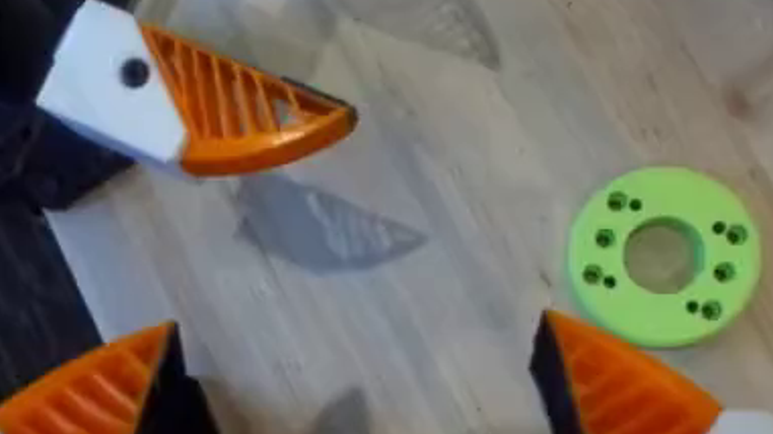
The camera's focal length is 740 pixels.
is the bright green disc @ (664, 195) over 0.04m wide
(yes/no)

yes

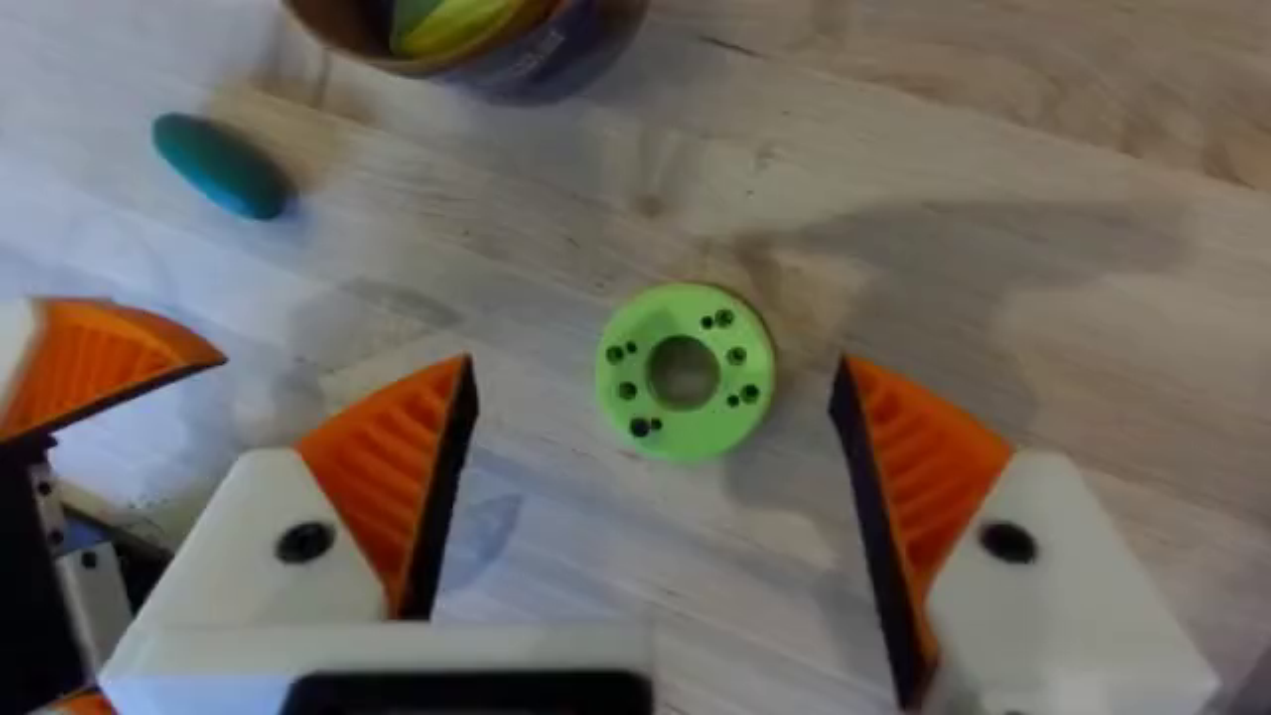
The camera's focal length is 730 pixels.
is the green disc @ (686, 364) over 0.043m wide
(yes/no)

yes

